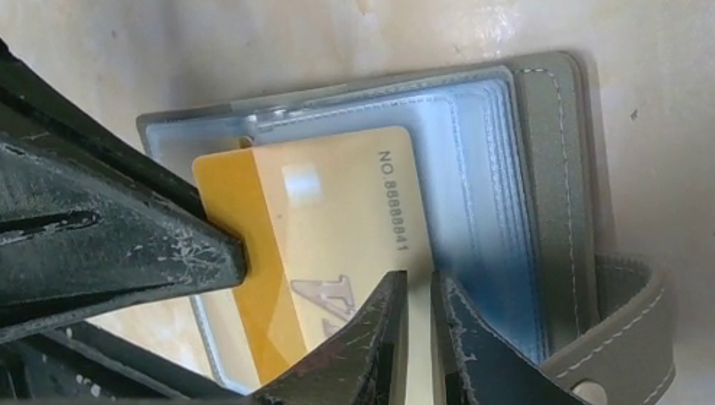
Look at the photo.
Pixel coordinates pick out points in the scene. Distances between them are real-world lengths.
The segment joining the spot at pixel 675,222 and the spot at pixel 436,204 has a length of 5.2 centimetres.
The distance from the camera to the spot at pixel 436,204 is 14.2 centimetres.
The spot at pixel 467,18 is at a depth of 13.4 centimetres.
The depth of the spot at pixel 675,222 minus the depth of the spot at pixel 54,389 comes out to -27.4 centimetres.
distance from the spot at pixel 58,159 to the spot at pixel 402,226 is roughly 7.9 centimetres
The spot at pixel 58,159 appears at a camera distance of 14.8 centimetres.
